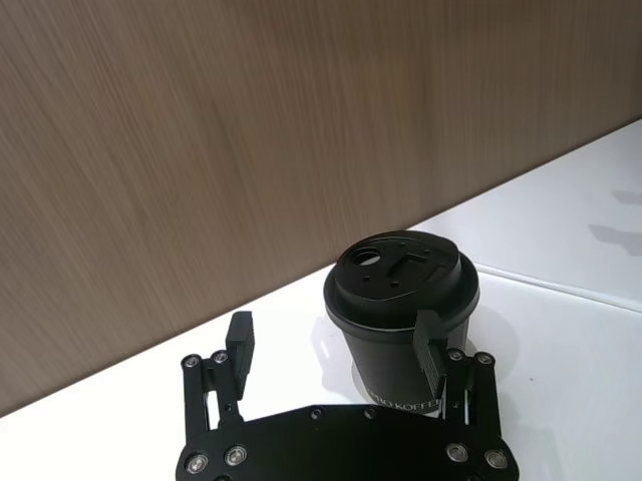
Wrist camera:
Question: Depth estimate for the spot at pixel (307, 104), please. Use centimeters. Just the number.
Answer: 35.6

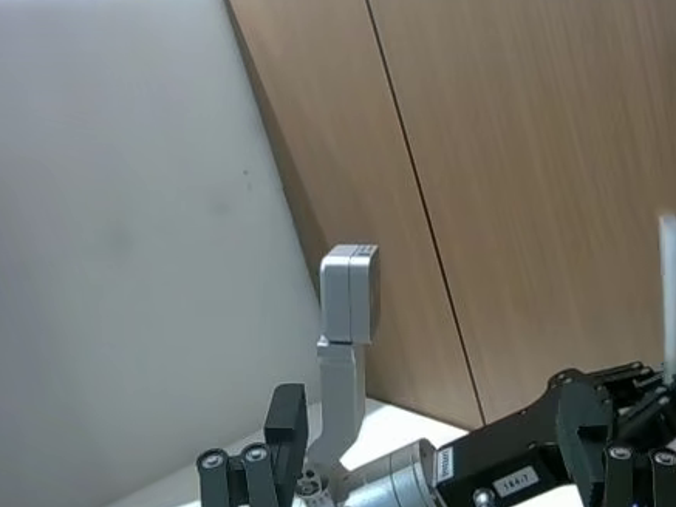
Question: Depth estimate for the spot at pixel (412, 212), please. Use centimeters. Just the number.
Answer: 64.4

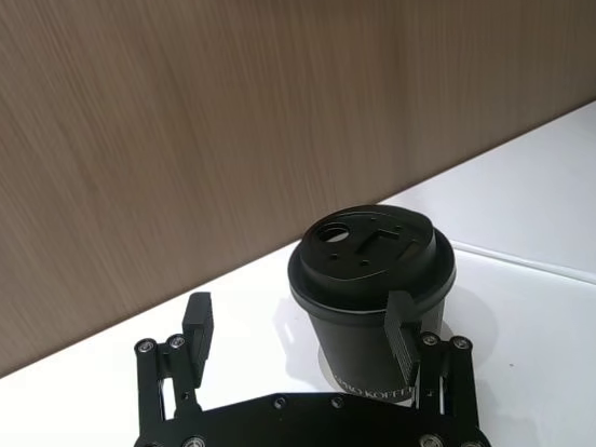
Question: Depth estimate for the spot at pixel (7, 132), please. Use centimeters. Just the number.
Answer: 27.3

